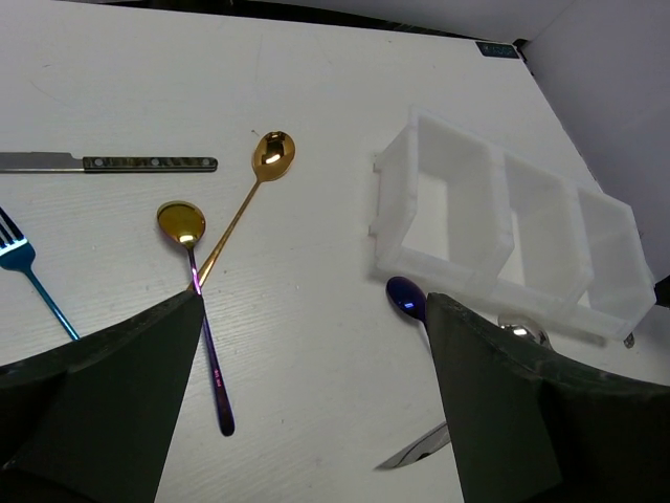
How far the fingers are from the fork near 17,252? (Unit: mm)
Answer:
277
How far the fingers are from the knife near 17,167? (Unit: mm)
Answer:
321
